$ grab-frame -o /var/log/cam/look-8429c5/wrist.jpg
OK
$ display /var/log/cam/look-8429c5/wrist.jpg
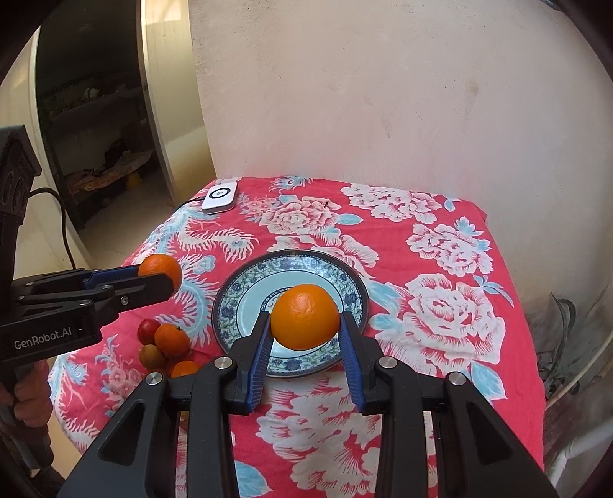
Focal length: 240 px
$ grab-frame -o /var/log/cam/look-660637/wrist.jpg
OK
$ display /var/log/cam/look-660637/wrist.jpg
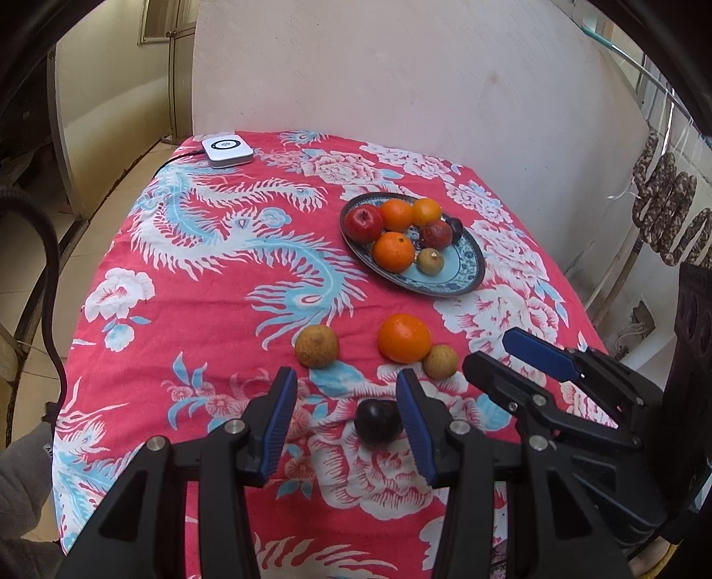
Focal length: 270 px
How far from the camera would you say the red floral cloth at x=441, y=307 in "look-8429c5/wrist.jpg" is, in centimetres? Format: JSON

{"result_cm": 20.4}

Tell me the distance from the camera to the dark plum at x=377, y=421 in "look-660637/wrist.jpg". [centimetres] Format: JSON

{"result_cm": 12.7}

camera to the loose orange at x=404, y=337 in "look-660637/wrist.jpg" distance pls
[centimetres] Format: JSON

{"result_cm": 16.0}

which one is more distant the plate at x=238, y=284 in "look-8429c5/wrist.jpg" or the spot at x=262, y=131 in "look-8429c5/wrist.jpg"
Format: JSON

{"result": "spot at x=262, y=131 in \"look-8429c5/wrist.jpg\""}

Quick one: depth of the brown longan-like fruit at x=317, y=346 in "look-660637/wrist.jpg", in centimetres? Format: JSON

{"result_cm": 15.0}

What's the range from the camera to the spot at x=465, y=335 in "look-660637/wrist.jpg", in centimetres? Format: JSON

{"result_cm": 20.3}

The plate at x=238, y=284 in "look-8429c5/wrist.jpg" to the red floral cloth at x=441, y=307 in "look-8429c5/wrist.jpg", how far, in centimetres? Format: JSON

{"result_cm": 21.2}

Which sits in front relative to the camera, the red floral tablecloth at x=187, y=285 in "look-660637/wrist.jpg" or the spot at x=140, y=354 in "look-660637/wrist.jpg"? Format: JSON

{"result": "spot at x=140, y=354 in \"look-660637/wrist.jpg\""}

